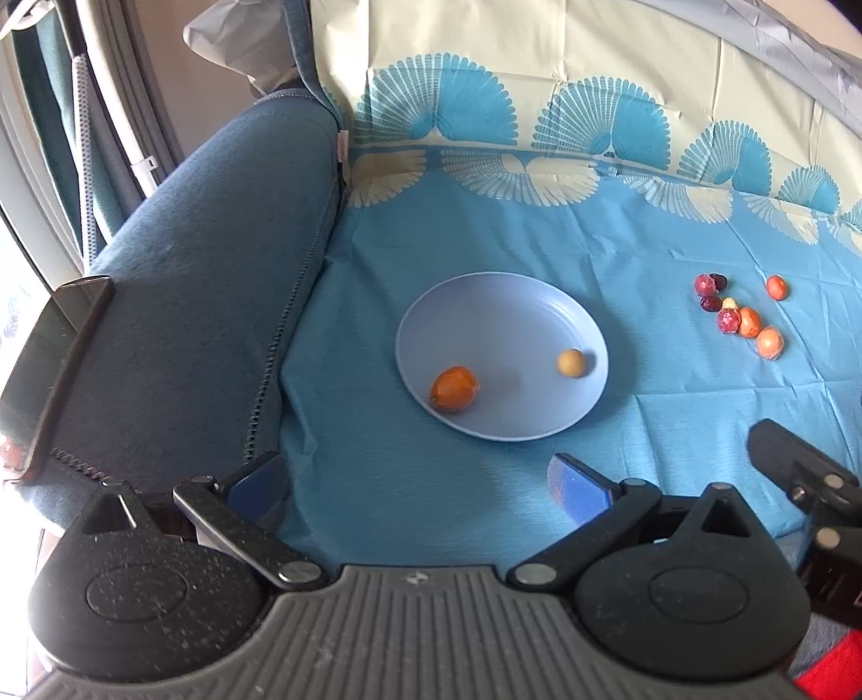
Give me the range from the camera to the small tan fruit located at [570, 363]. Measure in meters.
0.352m.

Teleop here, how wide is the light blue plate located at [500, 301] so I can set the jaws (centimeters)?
20.0cm.

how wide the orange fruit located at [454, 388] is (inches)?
1.4in.

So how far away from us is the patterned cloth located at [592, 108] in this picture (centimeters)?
53.6cm.

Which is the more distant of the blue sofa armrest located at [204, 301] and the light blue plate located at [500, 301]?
The light blue plate.

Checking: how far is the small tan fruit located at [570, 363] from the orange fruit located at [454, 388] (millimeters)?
114mm.

